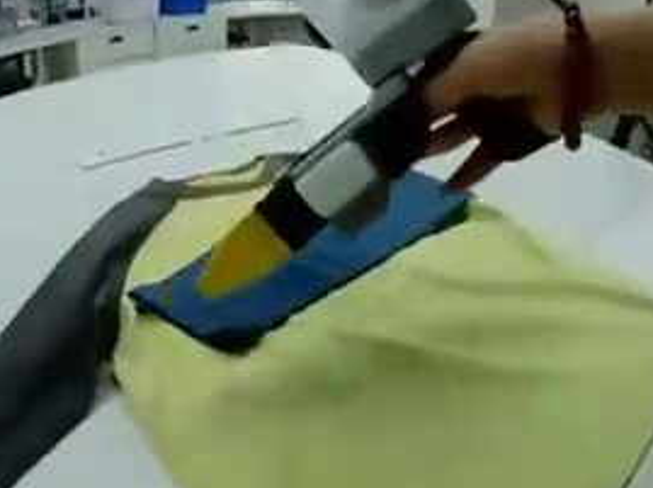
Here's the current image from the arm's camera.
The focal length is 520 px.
1. How far off is point (x=222, y=263) from whoever took this picture (mm)? Number only.
255
2. How far off is point (x=290, y=91) from whoever took this picture (mm)? Number only.
849
3. How far off is point (x=18, y=433) from whoever took this picture (mm)? Number only.
214
